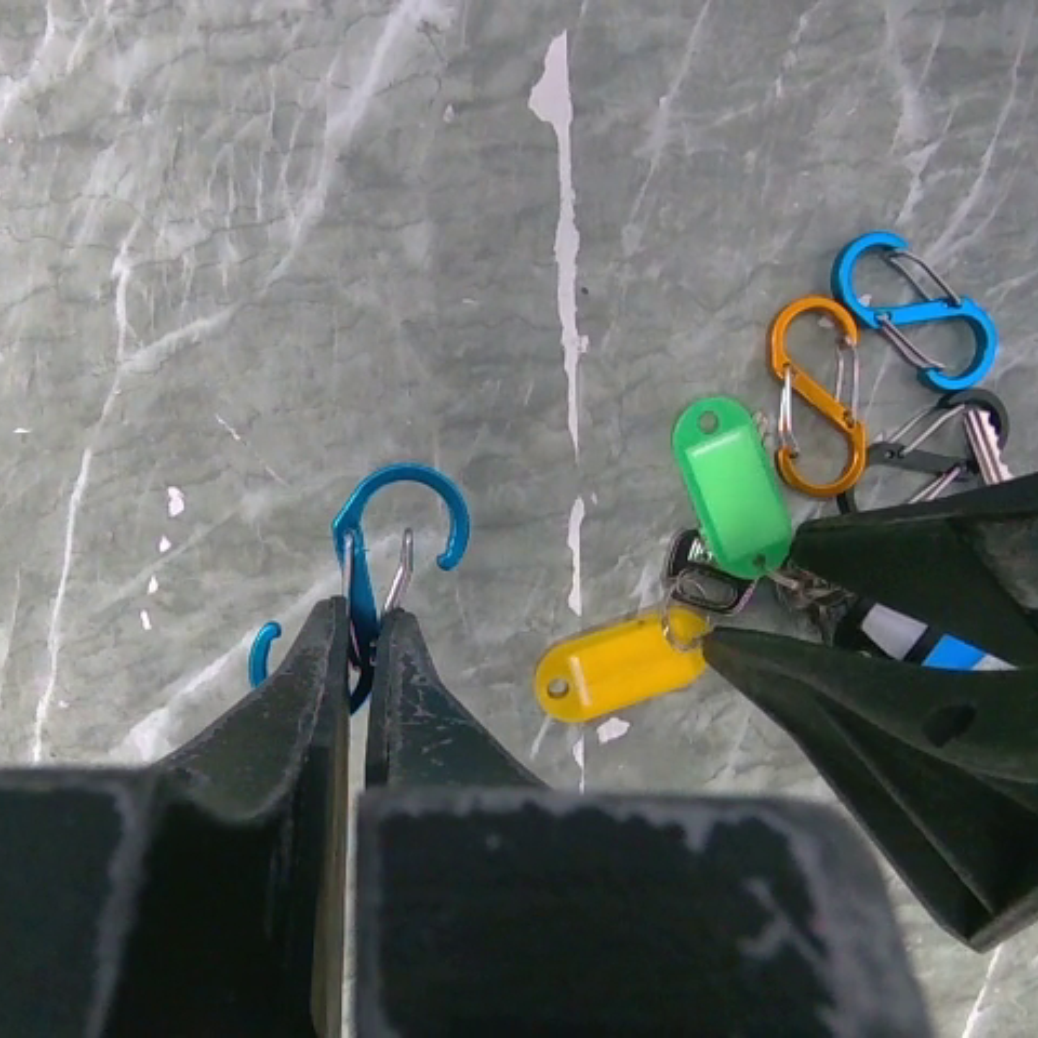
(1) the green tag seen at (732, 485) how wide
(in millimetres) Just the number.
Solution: 23
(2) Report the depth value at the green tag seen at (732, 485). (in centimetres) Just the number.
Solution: 21.6
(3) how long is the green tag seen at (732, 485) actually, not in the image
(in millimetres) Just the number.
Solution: 48
